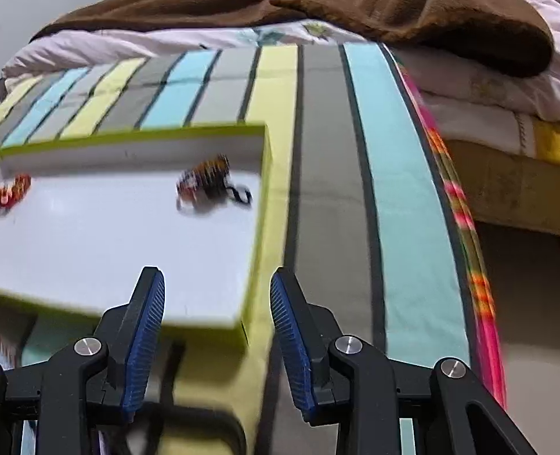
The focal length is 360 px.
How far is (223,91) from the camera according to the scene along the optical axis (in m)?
0.34

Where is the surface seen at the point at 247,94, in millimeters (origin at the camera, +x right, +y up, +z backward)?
(-30, 132, -337)

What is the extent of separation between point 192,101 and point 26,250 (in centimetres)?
21.5

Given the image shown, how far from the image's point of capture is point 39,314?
18.9cm

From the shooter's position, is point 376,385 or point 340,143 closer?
point 376,385

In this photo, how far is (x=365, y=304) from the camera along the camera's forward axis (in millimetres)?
186

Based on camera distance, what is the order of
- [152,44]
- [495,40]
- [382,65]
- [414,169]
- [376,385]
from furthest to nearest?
[152,44]
[495,40]
[382,65]
[414,169]
[376,385]

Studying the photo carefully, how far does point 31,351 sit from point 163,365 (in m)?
0.09

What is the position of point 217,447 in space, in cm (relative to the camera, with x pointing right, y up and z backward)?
(-2.4, -10.4, -14.3)

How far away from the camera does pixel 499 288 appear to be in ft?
2.35

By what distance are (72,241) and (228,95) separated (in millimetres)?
208

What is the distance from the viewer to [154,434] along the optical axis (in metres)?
0.15

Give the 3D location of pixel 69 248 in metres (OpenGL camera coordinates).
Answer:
(-0.147, -0.018, -0.221)

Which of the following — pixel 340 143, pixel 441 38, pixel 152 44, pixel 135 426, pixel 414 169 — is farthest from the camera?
pixel 152 44

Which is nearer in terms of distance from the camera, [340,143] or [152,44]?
[340,143]

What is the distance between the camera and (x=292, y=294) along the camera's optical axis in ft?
0.34

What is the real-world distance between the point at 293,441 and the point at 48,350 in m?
0.15

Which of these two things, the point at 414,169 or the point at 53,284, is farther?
the point at 414,169

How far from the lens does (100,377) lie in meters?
0.07

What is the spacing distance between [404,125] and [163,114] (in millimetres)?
227

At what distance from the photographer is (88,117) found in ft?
1.12

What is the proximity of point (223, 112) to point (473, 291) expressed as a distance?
0.26 metres

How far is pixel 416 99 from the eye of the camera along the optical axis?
0.30 metres
